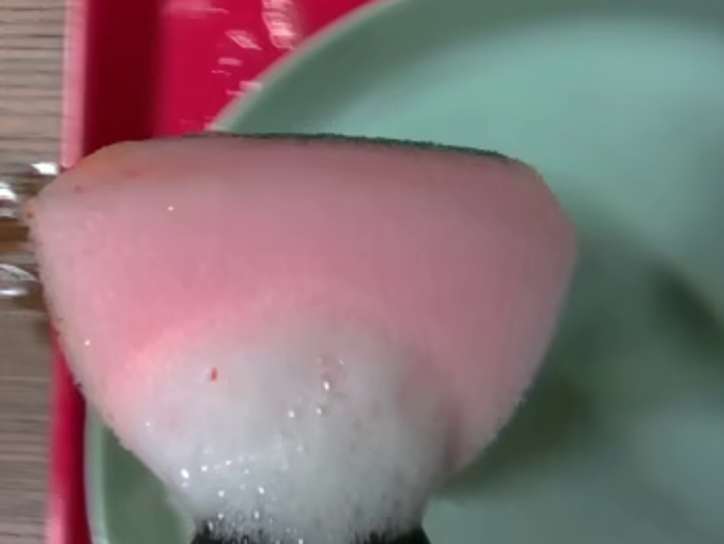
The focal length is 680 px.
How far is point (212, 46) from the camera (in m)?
0.145
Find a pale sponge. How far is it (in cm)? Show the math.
Location: (303, 285)
Edges: (68, 352), (539, 363)
Size in the image = √((539 − 68)² + (363 − 352)²) = 471 px
Actual size ≈ 5.7 cm
Distance from the camera = focal length × actual size ÷ size in the image = 680 × 5.7 ÷ 471 = 8.2 cm
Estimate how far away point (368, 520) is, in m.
0.070
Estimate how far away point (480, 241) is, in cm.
8.0
